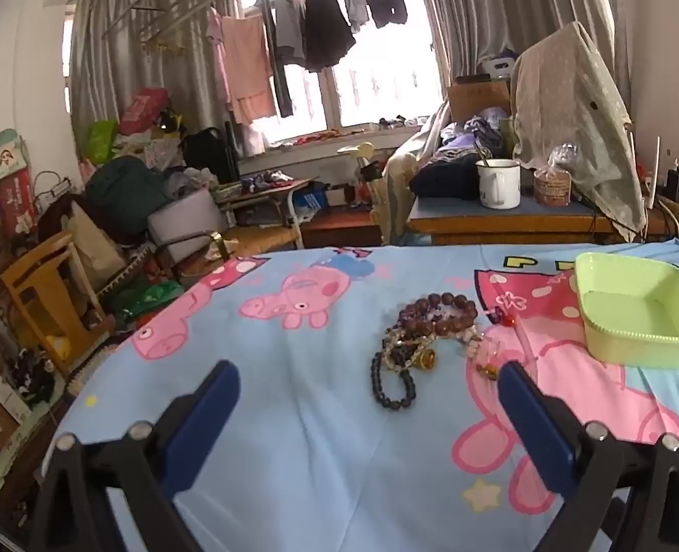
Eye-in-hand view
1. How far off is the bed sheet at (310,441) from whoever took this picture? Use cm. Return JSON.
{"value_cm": 24.1}
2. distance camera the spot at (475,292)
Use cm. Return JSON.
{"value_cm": 38.8}
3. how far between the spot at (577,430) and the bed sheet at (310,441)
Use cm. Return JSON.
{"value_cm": 22.7}
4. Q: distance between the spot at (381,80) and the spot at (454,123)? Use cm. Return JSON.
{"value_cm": 74.6}
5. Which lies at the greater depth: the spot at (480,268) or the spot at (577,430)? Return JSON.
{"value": "spot at (480,268)"}
